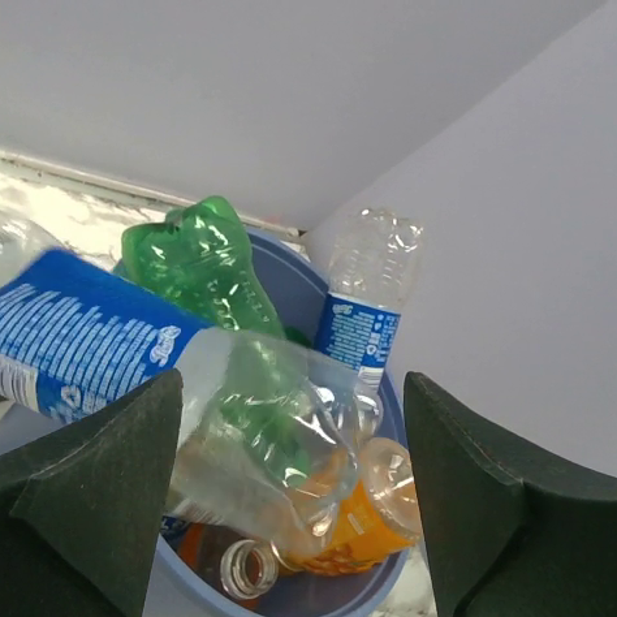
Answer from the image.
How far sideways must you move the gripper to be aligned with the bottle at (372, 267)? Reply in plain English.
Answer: Should be 4.5 centimeters to the right.
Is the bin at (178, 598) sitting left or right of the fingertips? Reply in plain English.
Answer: It's left for the bin.
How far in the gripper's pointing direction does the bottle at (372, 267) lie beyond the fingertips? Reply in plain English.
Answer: About 16.5 centimeters along the axis.
